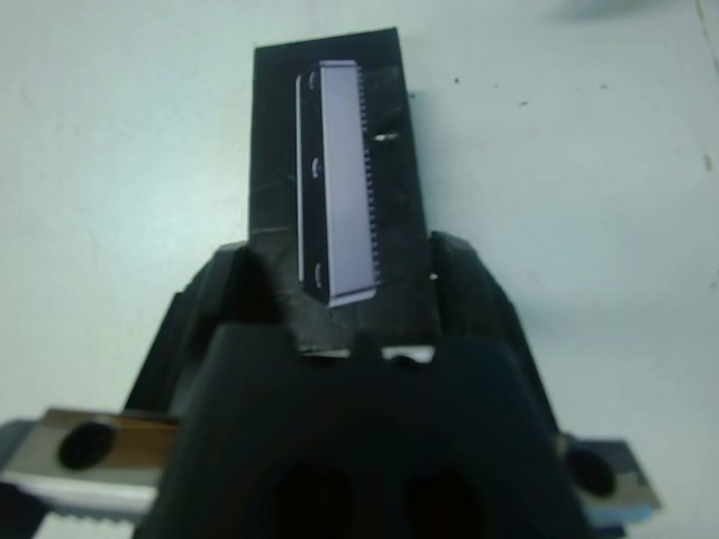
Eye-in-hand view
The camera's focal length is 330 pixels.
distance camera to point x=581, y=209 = 15.4cm
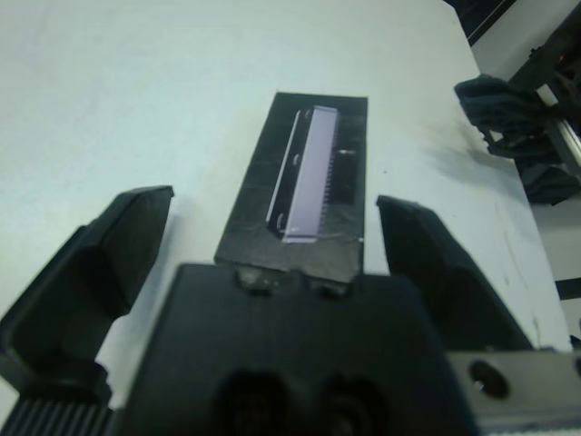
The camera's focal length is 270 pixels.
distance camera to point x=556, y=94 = 18.8cm
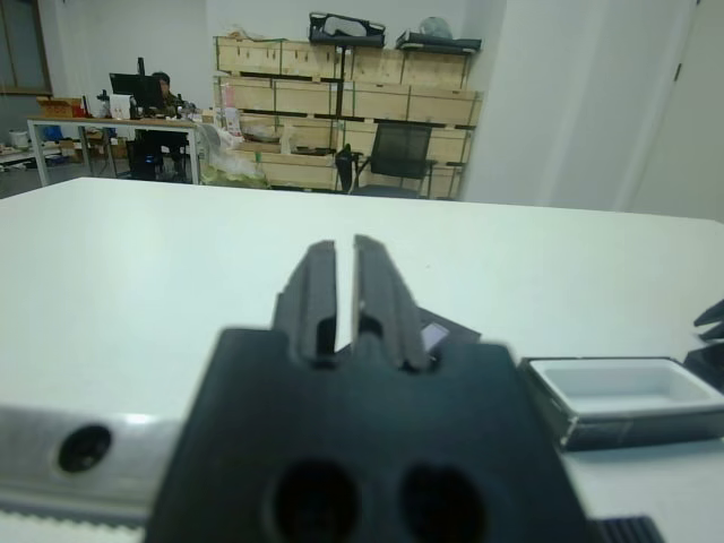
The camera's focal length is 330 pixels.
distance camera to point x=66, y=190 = 61.5cm
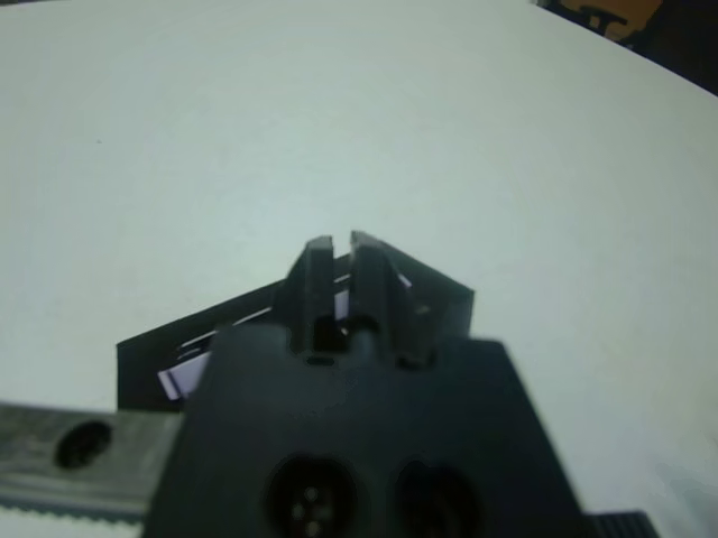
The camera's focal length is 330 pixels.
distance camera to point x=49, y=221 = 17.6cm
